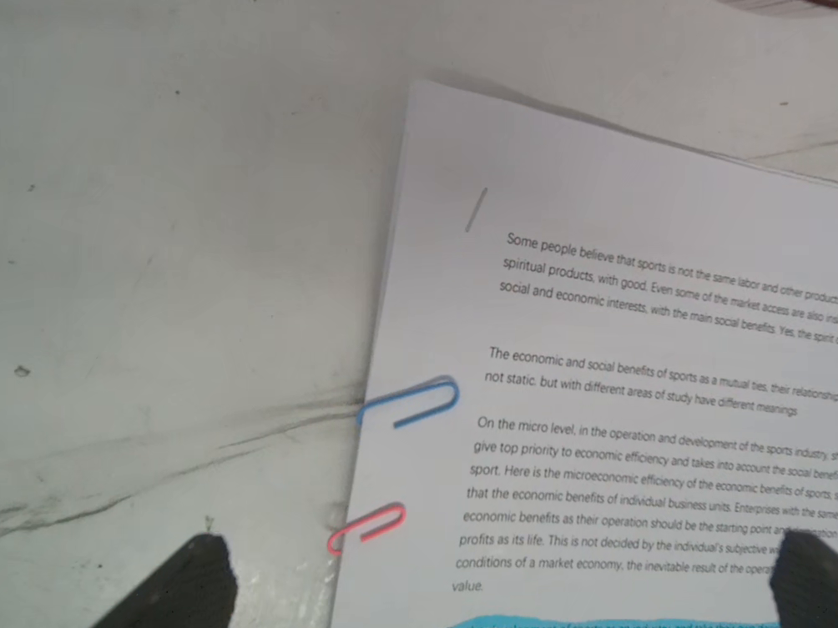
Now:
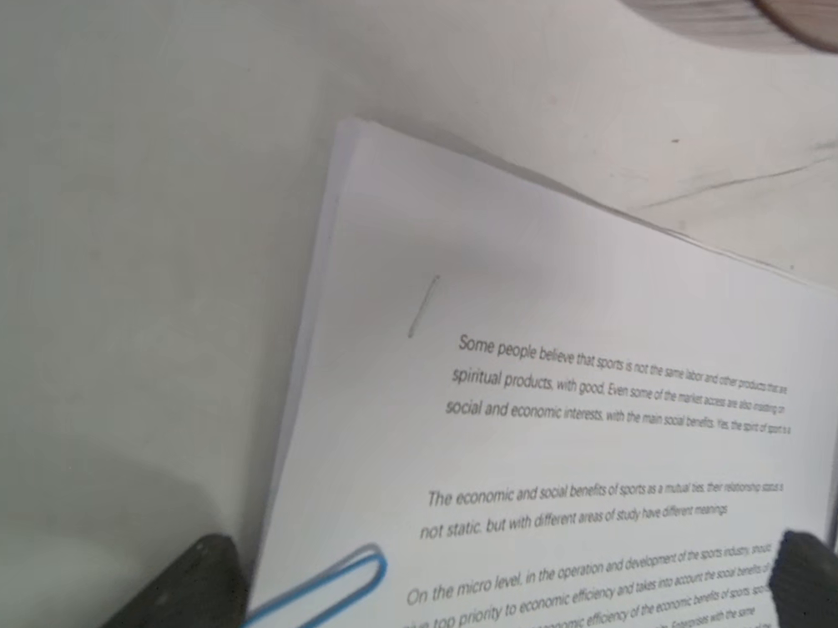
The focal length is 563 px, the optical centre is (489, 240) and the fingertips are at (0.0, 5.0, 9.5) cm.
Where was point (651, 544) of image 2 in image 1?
[707, 428]
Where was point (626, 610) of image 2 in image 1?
[682, 479]
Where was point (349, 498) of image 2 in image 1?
[428, 339]
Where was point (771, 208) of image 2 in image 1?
out of view
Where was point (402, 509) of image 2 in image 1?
[469, 354]
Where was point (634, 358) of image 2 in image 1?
[678, 262]
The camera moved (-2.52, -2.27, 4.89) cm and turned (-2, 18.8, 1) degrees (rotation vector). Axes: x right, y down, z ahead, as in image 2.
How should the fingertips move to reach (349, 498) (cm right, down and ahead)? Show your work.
Same point in image 1: (428, 339)
Lens distortion: small
Without the rotation = (428, 339) rotated by (2, -18.8, -1) degrees = (229, 330)
Disparity in y = 330 - 498 = -168 px
Pixels from centre = 330 - 240 = 90 px
Depth = (focal length * move down - pixels from centre * move ahead) / disparity = (563 * (-2.27) - 90 * 4.89) / (-168) = (-1278.01 - 440.1) / (-168) = -1718.11 / (-168) = 10.2 cm
Right of the camera: about -2.6 cm
Down from the camera: about 4.4 cm
From the fingertips = (right, down, depth) - fingertips = (-2.6, 4.4, 10.2) - (0.0, 5.0, 9.5) = (-2.6, -0.6, 0.7) cm
If I closed now, would that point be between the fingertips? maybe
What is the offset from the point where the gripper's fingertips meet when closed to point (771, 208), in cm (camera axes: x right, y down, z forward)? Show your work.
Same point in image 1: out of view, so can't triangulate
Depth: about 19.0 cm
Right of the camera = (x - centre x) * depth / focal length = (771 - 489) * 19.0 / 563 = 9.5 cm
Down from the camera = (y - centre y) * depth / focal length = (208 - 240) * 19.0 / 563 = -1.1 cm
From the fingertips = (right, down, depth) - fingertips = (9.5, -1.1, 19.0) - (0.0, 5.0, 9.5) = (9.5, -6.1, 9.5) cm
If I closed now, would that point be between the fingertips? no
